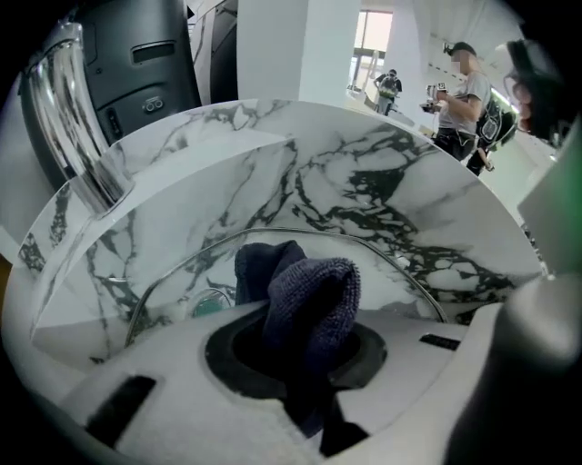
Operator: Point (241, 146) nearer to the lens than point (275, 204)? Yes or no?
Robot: yes
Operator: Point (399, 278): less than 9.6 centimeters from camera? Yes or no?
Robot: no
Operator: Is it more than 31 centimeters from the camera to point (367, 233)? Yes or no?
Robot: no
